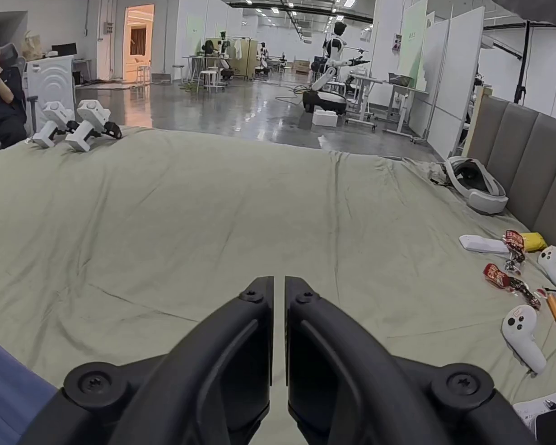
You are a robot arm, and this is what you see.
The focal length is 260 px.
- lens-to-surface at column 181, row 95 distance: 444 centimetres
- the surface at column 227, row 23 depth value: 547 centimetres
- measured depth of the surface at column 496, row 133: 69 centimetres
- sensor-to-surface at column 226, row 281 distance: 39 centimetres
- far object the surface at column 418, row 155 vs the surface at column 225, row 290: the surface at column 418, row 155
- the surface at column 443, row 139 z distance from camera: 250 centimetres
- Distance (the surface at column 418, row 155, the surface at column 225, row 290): 301 centimetres
